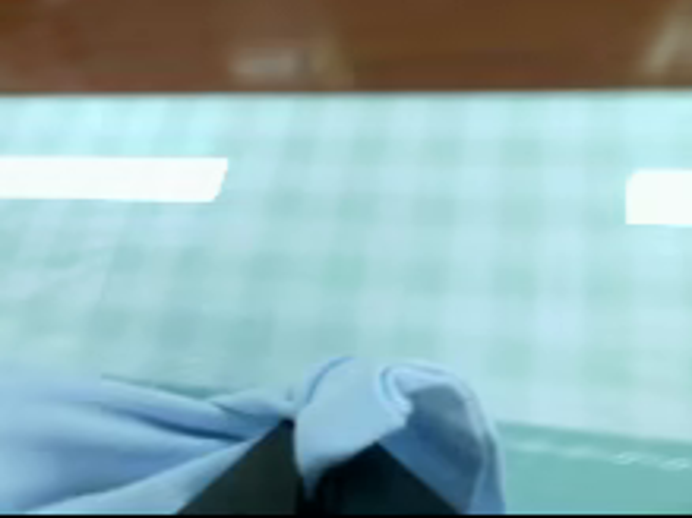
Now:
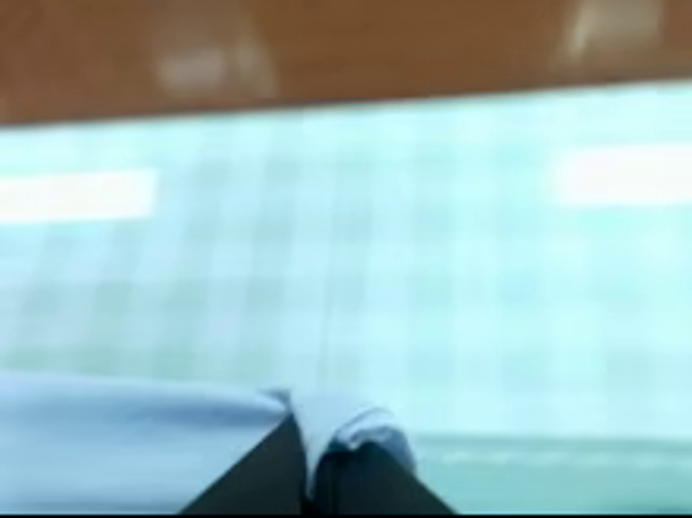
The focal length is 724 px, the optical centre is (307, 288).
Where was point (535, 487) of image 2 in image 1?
[610, 483]
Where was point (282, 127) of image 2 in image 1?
[357, 115]
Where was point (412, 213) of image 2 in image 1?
[487, 203]
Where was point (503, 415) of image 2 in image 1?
[578, 408]
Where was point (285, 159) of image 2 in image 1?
[359, 146]
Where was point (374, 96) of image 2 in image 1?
[451, 87]
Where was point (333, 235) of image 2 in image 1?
[405, 222]
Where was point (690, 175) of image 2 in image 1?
out of view
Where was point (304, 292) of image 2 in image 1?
[375, 277]
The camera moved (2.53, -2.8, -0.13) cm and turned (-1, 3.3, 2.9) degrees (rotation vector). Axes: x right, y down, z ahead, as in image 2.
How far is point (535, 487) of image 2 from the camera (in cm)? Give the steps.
In image 1: (610, 483)
Lens distortion: small
Without the rotation = (610, 483) rotated by (1, -3.3, -2.9) degrees = (570, 451)
Parallax in y = 451 − 487 = -36 px
Pixels from centre = 451 − 288 = 163 px
Depth = (focal length × move down − pixels from centre × move ahead) ÷ parallax = (724 × (-2.8) − 163 × (-0.13)) ÷ (-36) = (-2027.2 − (-21.19)) ÷ (-36) = -2006.01 ÷ (-36) = 55.7 cm
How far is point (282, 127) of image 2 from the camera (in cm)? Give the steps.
In image 1: (357, 115)
Lens distortion: small
Without the rotation = (357, 115) rotated by (1, -3.3, -2.9) degrees = (306, 101)
Parallax in y = 101 − 127 = -26 px
Pixels from centre = 101 − 288 = -187 px
Depth = (focal length × move down − pixels from centre × move ahead) ÷ parallax = (724 × (-2.8) − (-187) × (-0.13)) ÷ (-26) = (-2027.2 − 24.31) ÷ (-26) = -2051.51 ÷ (-26) = 78.9 cm
